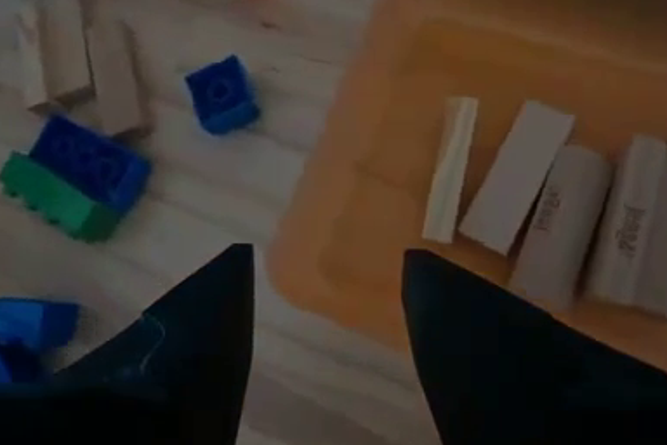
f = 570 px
<question>the long wooden block @ 497,211, width</question>
<answer>0.024 metres</answer>
<question>the small blue block @ 224,99, width</question>
<answer>0.034 metres</answer>
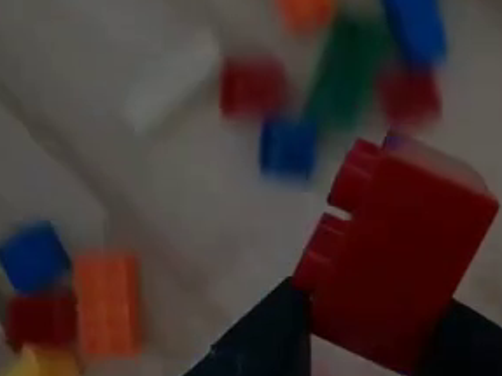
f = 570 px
<question>the small blue brick @ 32,254, width</question>
<answer>0.039 metres</answer>
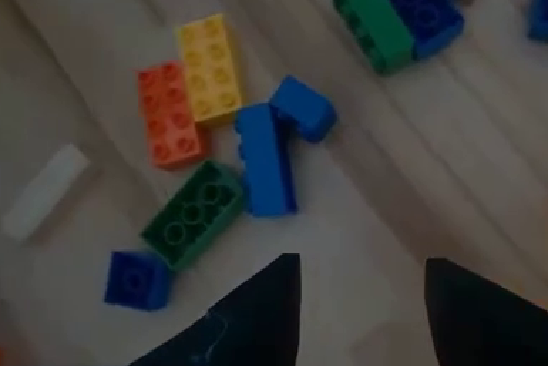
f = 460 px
<question>the long blue block @ 261,148, width</question>
<answer>0.025 metres</answer>
